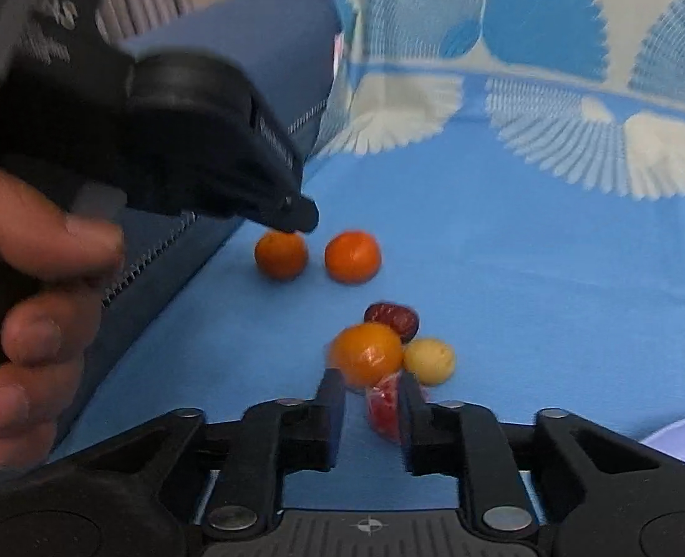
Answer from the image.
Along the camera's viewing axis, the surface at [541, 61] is 41.7 centimetres out.
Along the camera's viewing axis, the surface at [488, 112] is 45.1 centimetres out.
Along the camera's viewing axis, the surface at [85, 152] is 12.2 centimetres out.
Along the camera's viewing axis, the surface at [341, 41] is 47.7 centimetres out.
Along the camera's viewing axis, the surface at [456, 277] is 30.9 centimetres out.
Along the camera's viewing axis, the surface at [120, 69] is 11.4 centimetres out.
